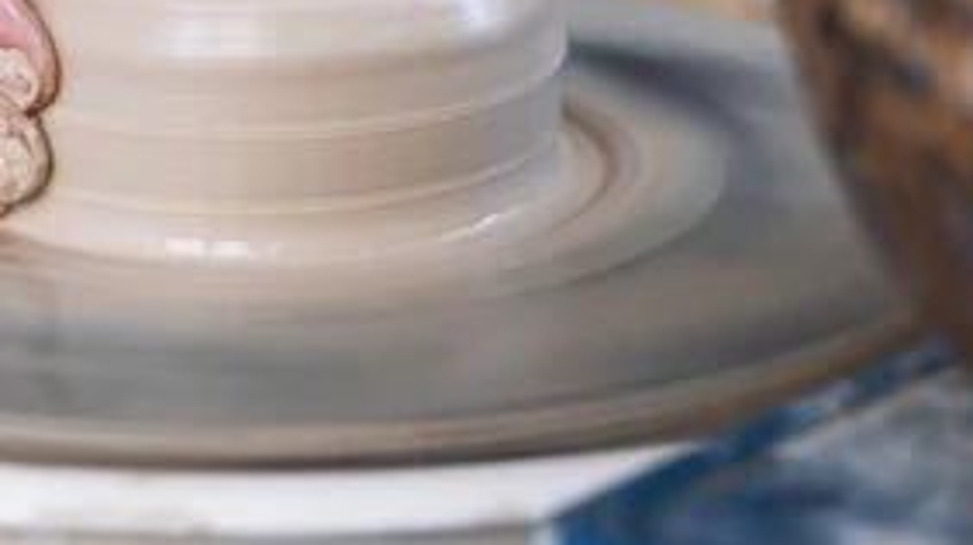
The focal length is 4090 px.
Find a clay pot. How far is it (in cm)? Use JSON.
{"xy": [291, 74], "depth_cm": 85.2}
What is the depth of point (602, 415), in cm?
78.4
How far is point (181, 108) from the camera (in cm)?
85.7
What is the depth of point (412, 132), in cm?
86.5
